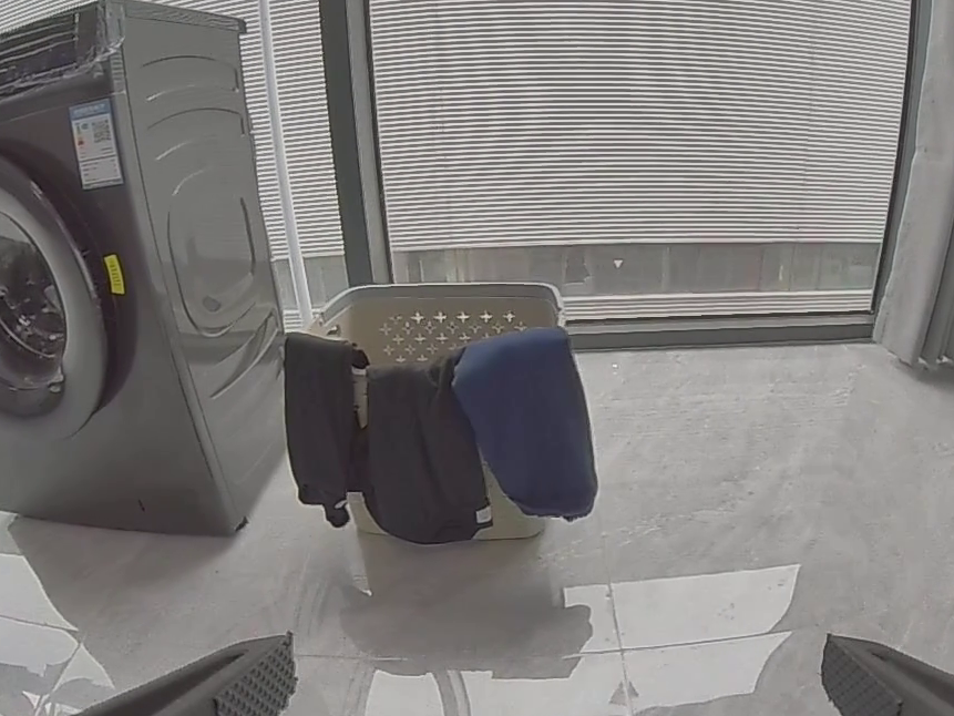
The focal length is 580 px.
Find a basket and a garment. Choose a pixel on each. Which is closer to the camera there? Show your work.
Basket: at (398, 320), depth ≈ 98.4 cm
Garment: at (523, 398), depth ≈ 72.4 cm
Compare the depths: 72.4 < 98.4
Closer: garment
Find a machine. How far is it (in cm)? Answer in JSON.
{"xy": [65, 173], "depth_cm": 60.3}
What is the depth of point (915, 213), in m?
1.267
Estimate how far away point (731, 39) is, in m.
1.292
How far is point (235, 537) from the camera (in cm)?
88.7
